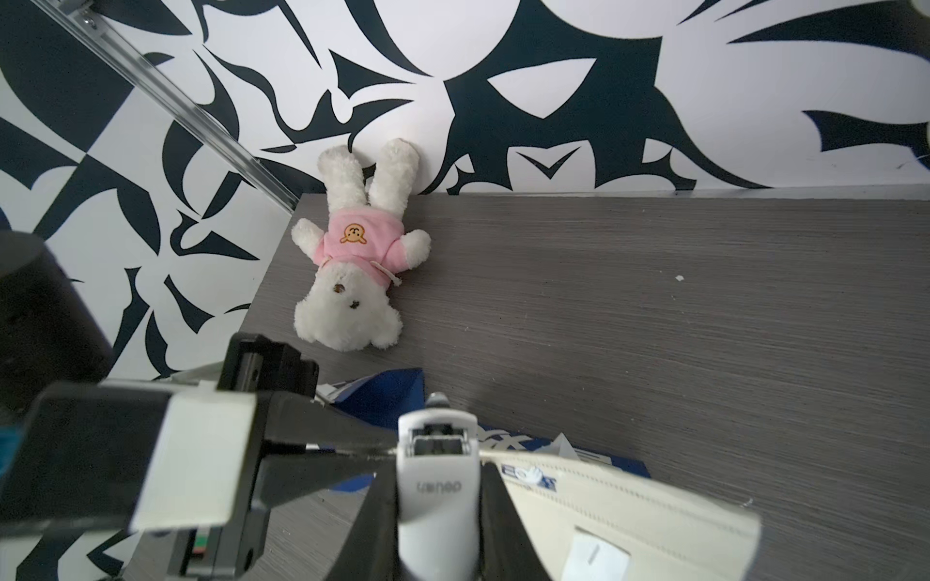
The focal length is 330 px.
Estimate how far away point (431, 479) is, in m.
0.079
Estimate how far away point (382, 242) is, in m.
0.483
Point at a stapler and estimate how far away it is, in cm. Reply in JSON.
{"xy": [437, 467], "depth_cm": 8.0}
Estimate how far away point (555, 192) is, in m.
0.501
